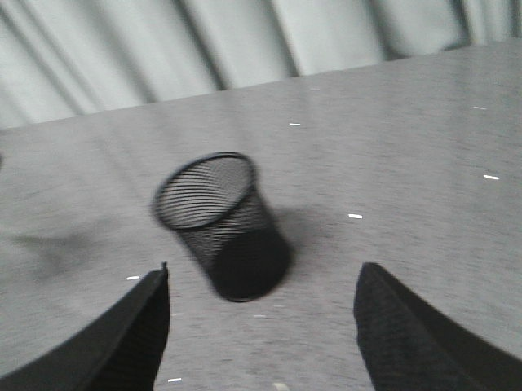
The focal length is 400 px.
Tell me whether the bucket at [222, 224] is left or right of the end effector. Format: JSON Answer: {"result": "left"}
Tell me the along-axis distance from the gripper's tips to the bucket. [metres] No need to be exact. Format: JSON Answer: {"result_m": 0.16}
